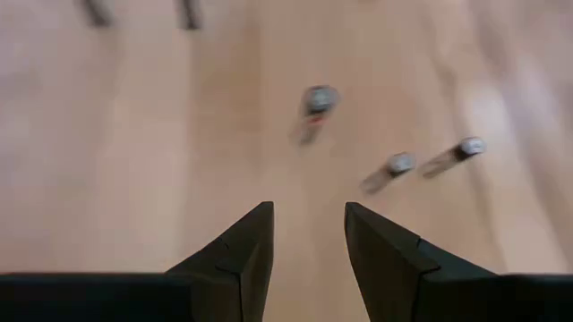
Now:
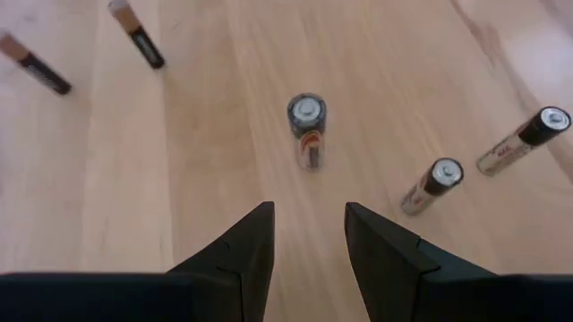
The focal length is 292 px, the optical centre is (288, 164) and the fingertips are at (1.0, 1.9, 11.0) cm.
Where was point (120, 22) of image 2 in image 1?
out of view
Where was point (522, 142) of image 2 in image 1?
[452, 157]
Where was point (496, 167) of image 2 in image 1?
[432, 172]
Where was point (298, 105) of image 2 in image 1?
[315, 92]
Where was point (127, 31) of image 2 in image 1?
out of view
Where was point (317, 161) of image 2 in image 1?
[313, 138]
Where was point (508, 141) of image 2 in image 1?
[444, 154]
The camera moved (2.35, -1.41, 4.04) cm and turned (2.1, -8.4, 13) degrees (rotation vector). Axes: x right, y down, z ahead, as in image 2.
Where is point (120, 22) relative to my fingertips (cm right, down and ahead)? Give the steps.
Same point in image 1: out of view, so can't triangulate
Depth by eye ~ 15.1 cm
Right of the camera ~ -8.9 cm
Down from the camera ~ -7.4 cm
From the fingertips = (right, down, depth) - fingertips = (-8.9, -7.4, 15.1) - (1.0, 1.9, 11.0) = (-9.9, -9.3, 4.1) cm
Would closing now pinch that exact spot? no
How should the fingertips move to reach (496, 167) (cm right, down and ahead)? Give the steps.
Same point in image 1: (432, 172)
Lens distortion: small
Without the rotation = (432, 172) rotated by (-2.1, 8.4, -13) degrees = (489, 143)
Parallax in y = 143 - 167 = -24 px
Pixels from centre = 143 - 164 = -21 px
Depth = (focal length * move down - pixels from centre * move ahead) / parallax = (292 * (-1.41) - (-21) * 4.04) / (-24) = (-411.72 - (-84.84)) / (-24) = -326.88 / (-24) = 13.6 cm
Right of the camera = (x - centre x) * depth / focal length = (496 - 288) * 13.6 / 292 = 9.7 cm
Down from the camera = (y - centre y) * depth / focal length = (167 - 164) * 13.6 / 292 = 0.1 cm
From the fingertips = (right, down, depth) - fingertips = (9.7, 0.1, 13.6) - (1.0, 1.9, 11.0) = (8.7, -1.8, 2.6) cm
Would closing now pinch that exact spot? no
